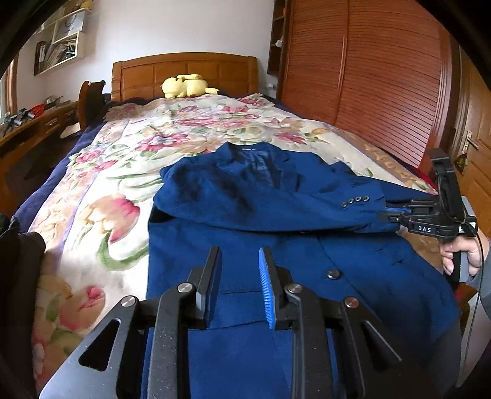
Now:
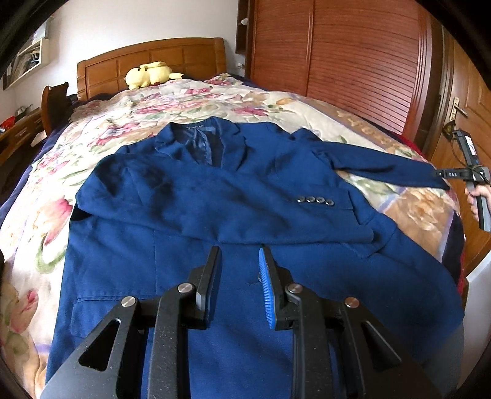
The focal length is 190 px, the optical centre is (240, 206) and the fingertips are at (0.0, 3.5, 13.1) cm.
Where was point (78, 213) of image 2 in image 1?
[158, 215]
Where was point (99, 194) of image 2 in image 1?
[183, 199]
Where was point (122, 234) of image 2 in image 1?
[214, 238]
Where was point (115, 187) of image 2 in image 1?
[196, 194]
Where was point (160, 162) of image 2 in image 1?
[231, 179]
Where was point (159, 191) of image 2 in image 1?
[240, 203]
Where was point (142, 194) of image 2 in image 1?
[226, 203]
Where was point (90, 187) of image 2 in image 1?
[168, 192]
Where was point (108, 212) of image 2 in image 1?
[196, 217]
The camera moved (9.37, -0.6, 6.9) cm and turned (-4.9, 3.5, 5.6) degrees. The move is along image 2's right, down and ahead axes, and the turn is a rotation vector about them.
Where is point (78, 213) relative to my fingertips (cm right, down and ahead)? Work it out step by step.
In image 1: (158, 215)
Lens distortion: too large to triangulate
Estimated depth ≈ 20.8 cm
Right of the camera ≈ -24.4 cm
Down from the camera ≈ 1.0 cm
Offset = (right, down, depth) − fingertips = (-24.4, 1.0, 20.8) − (0.0, 3.5, 13.1) = (-24.4, -2.5, 7.7) cm
Between the fingers? no
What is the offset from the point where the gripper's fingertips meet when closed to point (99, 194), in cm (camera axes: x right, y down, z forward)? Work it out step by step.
In image 1: (183, 199)
Lens distortion: too large to triangulate
Estimated depth ≈ 21.8 cm
Right of the camera ≈ -20.3 cm
Down from the camera ≈ -1.8 cm
Offset = (right, down, depth) − fingertips = (-20.3, -1.8, 21.8) − (0.0, 3.5, 13.1) = (-20.3, -5.3, 8.7) cm
Between the fingers? no
